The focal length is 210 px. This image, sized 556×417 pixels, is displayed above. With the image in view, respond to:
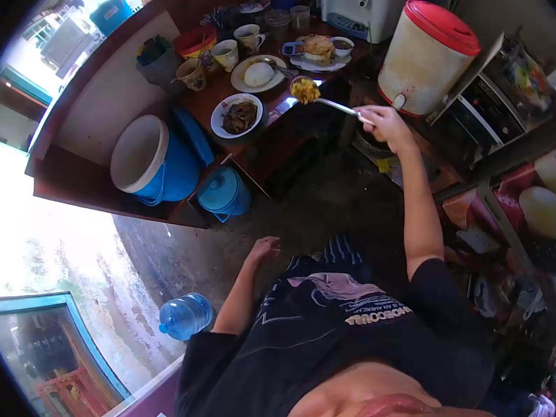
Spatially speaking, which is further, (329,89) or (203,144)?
(203,144)

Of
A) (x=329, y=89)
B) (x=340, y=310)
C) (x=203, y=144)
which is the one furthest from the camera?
(x=203, y=144)

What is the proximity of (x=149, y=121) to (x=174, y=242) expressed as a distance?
1081mm

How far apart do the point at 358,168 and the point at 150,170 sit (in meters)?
1.112

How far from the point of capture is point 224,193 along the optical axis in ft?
3.673

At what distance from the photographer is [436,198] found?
0.765m

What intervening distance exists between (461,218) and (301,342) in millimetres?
853

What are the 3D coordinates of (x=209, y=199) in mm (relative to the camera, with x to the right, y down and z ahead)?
(-378, -47, 1131)

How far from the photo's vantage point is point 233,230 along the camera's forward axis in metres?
1.468

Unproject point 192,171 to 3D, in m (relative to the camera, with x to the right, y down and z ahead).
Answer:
(-0.403, -0.175, 0.936)

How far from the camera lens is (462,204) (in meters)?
0.605

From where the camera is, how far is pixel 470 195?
55.3cm

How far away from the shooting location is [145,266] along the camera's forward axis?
1.428 metres

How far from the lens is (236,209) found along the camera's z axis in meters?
1.204

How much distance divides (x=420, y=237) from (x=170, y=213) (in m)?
1.039

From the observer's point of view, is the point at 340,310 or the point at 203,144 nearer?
the point at 340,310

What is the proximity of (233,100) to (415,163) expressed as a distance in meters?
0.542

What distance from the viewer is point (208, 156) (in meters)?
0.841

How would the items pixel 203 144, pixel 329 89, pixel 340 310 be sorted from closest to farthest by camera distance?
pixel 340 310, pixel 329 89, pixel 203 144

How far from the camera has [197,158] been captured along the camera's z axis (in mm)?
953

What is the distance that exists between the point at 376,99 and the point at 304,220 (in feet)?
2.697

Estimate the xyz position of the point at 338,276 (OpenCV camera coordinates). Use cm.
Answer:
(12.2, 13.8, 40.6)
